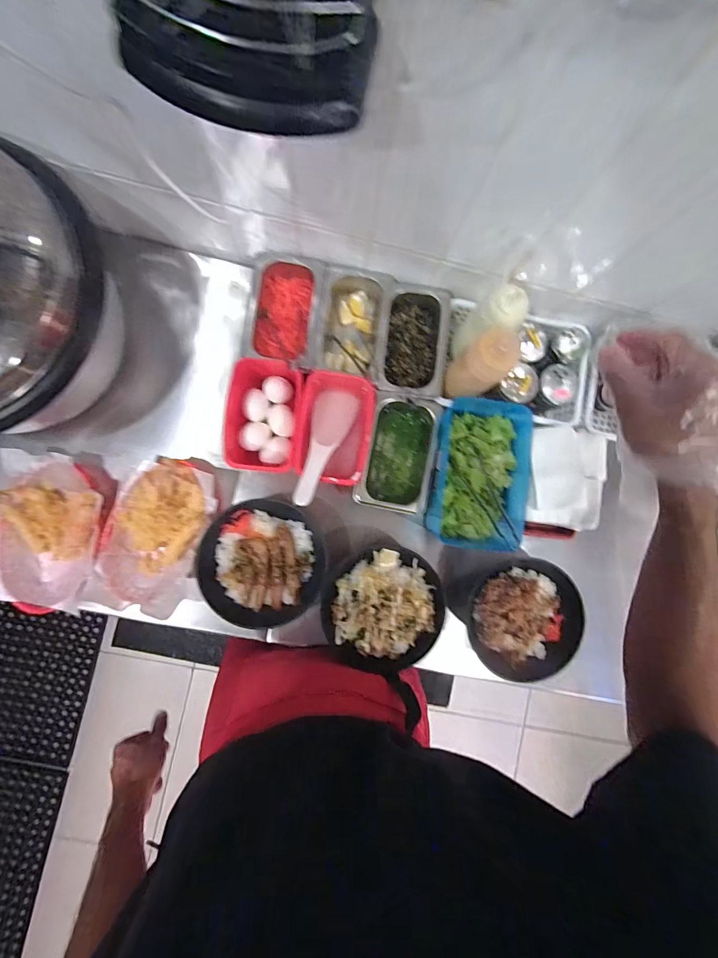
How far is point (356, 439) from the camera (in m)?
0.576
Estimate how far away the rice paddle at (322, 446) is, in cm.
58.7
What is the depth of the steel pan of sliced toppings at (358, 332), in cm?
63.4
